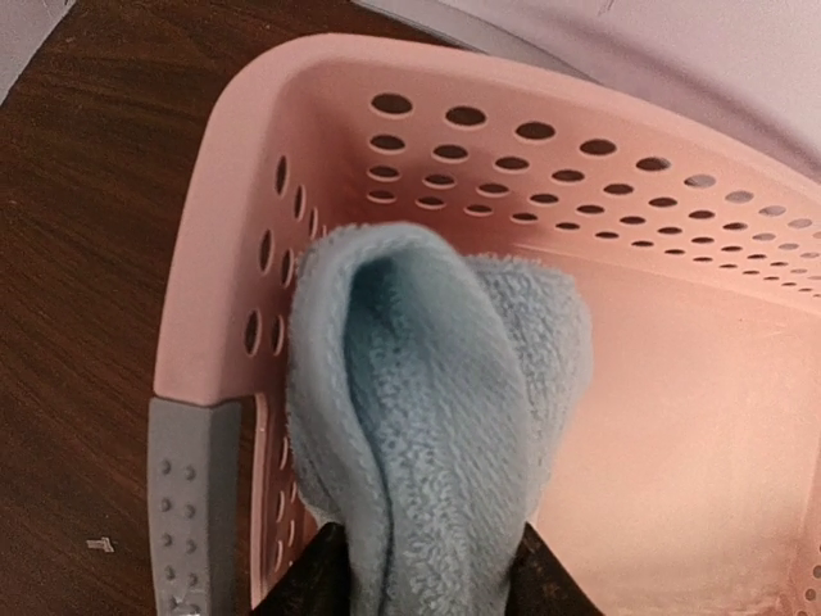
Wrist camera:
three-part end effector move to the pink perforated basket @ x=218, y=297:
left by 32 mm / up by 65 mm / back by 7 mm
distance from fingertips to the rolled light blue towel @ x=436, y=386:
46 mm
